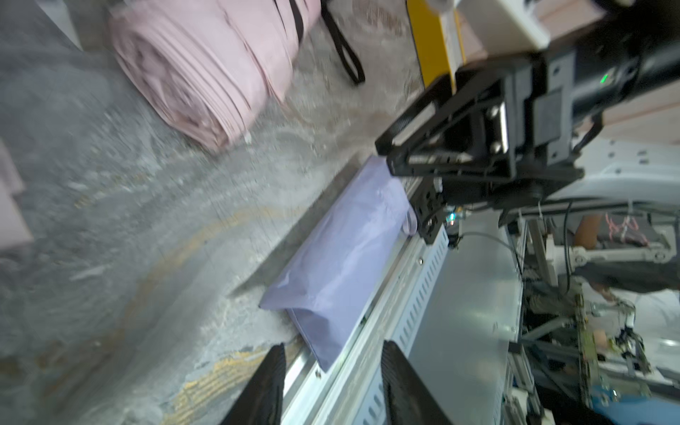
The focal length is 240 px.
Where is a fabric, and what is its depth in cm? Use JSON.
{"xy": [324, 285], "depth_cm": 15.6}
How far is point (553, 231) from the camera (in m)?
0.994
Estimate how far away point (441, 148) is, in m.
0.173
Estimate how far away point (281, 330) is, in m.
0.174
